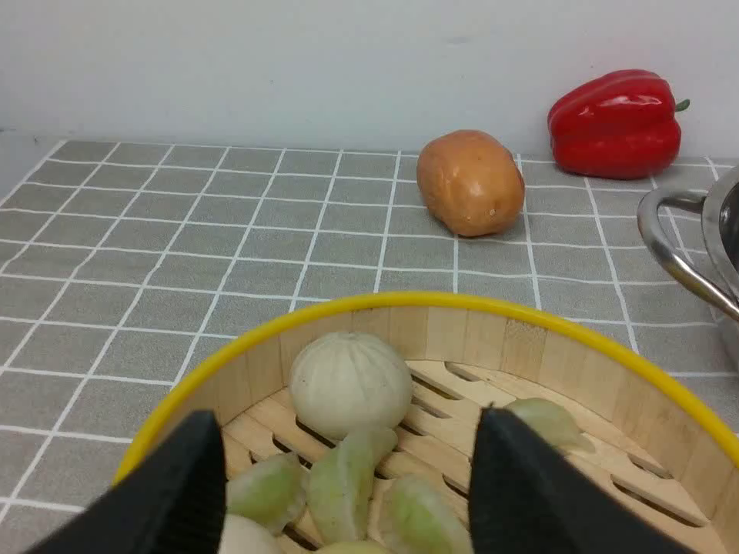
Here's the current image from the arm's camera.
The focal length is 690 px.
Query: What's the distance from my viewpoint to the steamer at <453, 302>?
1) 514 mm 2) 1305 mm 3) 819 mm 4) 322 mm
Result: 4) 322 mm
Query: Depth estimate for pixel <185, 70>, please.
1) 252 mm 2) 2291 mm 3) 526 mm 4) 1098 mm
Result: 3) 526 mm
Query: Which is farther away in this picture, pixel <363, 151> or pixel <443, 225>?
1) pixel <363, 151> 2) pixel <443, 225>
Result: 1) pixel <363, 151>
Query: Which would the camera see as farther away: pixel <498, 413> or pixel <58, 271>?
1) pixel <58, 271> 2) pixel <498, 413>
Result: 1) pixel <58, 271>
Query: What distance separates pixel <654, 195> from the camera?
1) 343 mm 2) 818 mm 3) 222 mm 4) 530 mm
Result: 1) 343 mm
